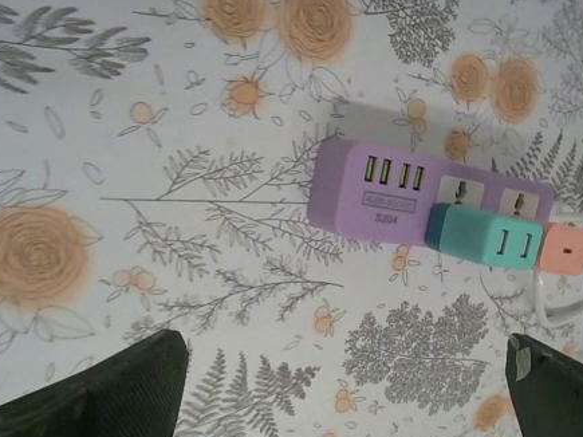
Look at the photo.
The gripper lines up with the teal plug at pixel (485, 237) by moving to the right.
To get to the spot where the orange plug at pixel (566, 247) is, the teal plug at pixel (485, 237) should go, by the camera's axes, 6 cm to the right, 0 cm down and 4 cm forward.
